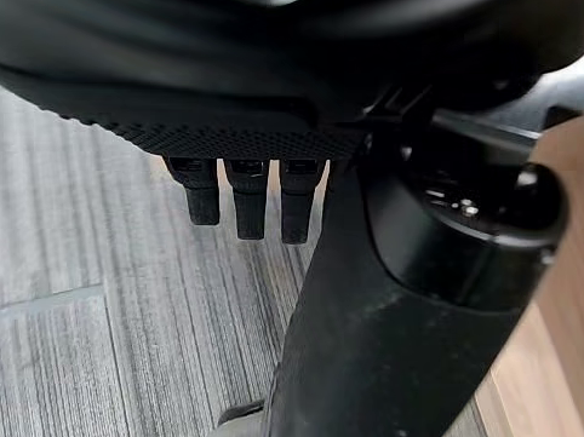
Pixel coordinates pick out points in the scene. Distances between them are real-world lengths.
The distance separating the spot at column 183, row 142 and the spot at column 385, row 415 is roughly 0.072 meters.
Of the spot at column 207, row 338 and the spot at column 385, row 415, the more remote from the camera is the spot at column 207, row 338.
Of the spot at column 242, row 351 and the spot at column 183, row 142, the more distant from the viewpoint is the spot at column 242, row 351.
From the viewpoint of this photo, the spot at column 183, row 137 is 0.078 meters away.
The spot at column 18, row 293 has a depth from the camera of 0.448 meters.
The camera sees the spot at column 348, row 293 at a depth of 0.070 meters.
